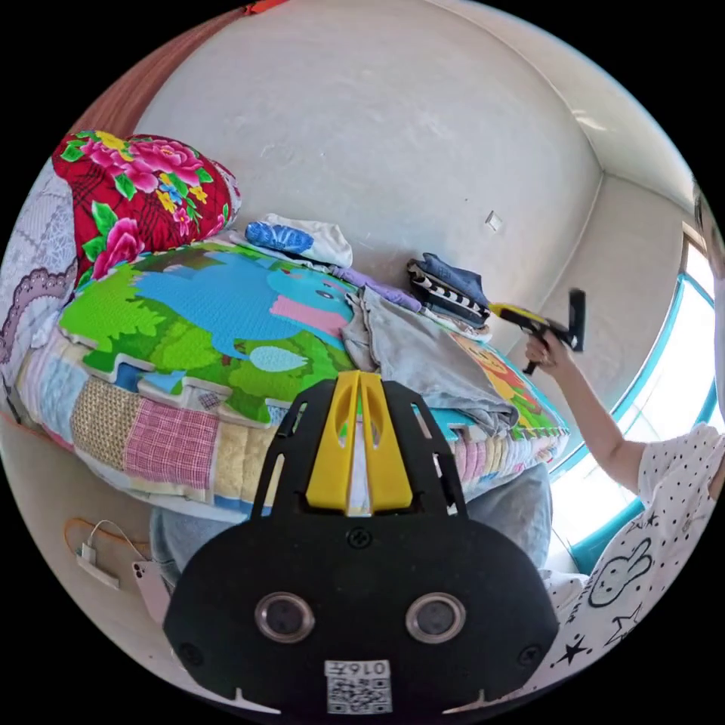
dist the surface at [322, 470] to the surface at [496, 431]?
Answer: Looks like 40.0cm.
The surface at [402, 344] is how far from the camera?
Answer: Close to 45.5cm.
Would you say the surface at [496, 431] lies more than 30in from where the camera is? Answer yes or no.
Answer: No
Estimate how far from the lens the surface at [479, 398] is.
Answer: Somewhere near 38.2cm.
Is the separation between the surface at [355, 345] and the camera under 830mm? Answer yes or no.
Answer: Yes
